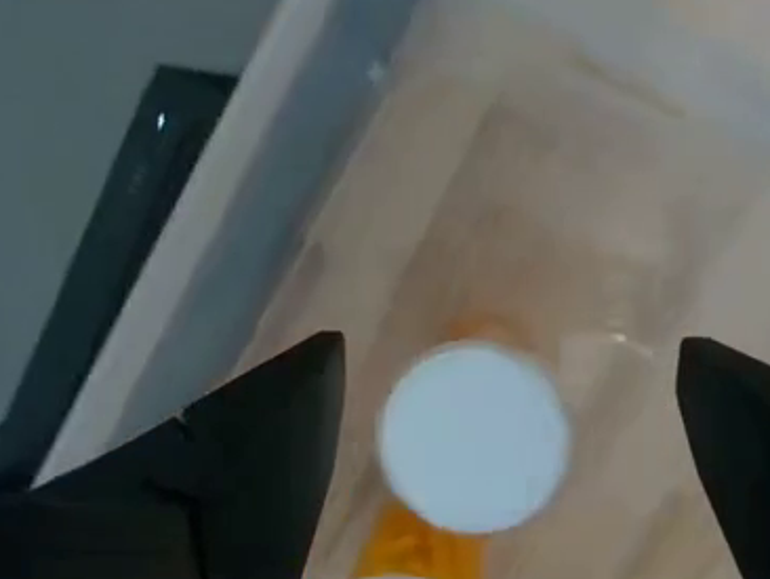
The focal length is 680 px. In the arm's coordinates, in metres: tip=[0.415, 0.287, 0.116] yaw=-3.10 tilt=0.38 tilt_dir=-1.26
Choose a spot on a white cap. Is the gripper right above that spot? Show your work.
White cap: pixel (474, 428)
Going straight down, the gripper lands at: (532, 319)
Offset right in the image ~ -0.013 m
Offset up in the image ~ -0.018 m
Image right, in the arm's axes = (cos(yaw), sin(yaw)) = (cos(-3.10), sin(-3.10)) = (-0.999, -0.042)
Image up, in the arm's axes = (-sin(yaw), cos(yaw)) = (0.042, -0.999)
Move = offset right * image right + offset up * image up = -0.013 * (-0.999, -0.042) + (-0.018) * (0.042, -0.999) = (0.012, 0.019) m
New position = tip + move = (0.415, 0.287) + (0.012, 0.019) = (0.427, 0.306) m
Distance to move = sqrt(0.012**2 + 0.019**2) = 0.022 m
Lined up (within 0.02 m)? 0.022 >= 0.02, so no
